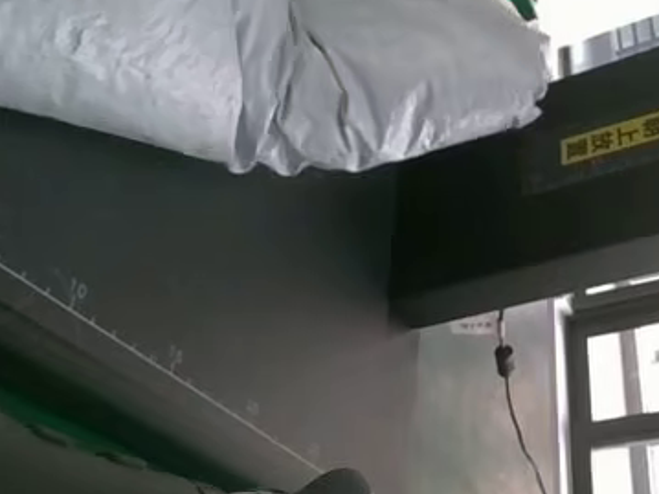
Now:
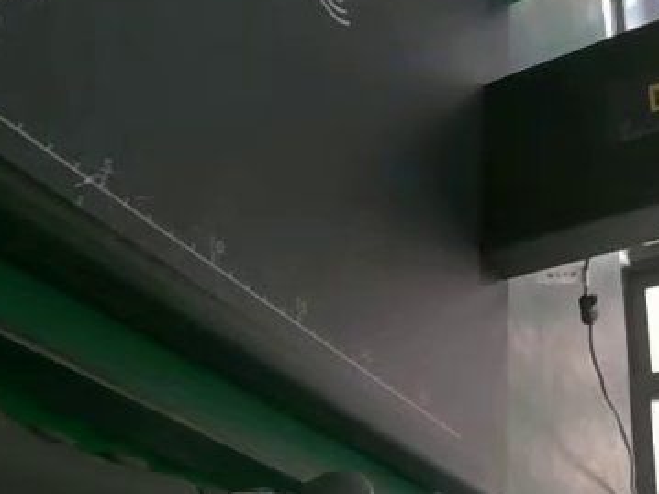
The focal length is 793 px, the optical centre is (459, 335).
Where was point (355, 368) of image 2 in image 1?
[239, 421]
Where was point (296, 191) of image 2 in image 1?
[180, 236]
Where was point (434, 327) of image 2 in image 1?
[333, 378]
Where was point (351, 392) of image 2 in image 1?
[233, 446]
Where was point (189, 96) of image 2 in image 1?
[59, 134]
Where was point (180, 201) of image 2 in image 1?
[40, 243]
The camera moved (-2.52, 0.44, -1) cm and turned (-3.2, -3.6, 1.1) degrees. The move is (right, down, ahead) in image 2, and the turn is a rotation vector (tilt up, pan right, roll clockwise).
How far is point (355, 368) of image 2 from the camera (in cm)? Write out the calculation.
Match in image 1: (239, 421)
Lens distortion: small
With the camera's turn undone = (239, 421) rotated by (3.2, 3.6, -1.1) degrees = (294, 379)
Parallax in x = 294 − 355 = -61 px
Pixels from centre = 294 − 459 = -165 px
Depth = (focal length × move right − pixels from centre × move ahead) ÷ parallax = (793 × (-2.52) − (-165) × (-1)) ÷ (-61) = (-1998.36 − 165) ÷ (-61) = -2163.36 ÷ (-61) = 35.5 cm
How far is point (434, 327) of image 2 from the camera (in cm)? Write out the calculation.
Match in image 1: (333, 378)
Lens distortion: small
With the camera's turn undone = (333, 378) rotated by (3.2, 3.6, -1.1) degrees = (384, 335)
Parallax in x = 384 − 434 = -50 px
Pixels from centre = 384 − 459 = -75 px
Depth = (focal length × move right − pixels from centre × move ahead) ÷ parallax = (793 × (-2.52) − (-75) × (-1)) ÷ (-50) = (-1998.36 − 75) ÷ (-50) = -2073.36 ÷ (-50) = 41.5 cm
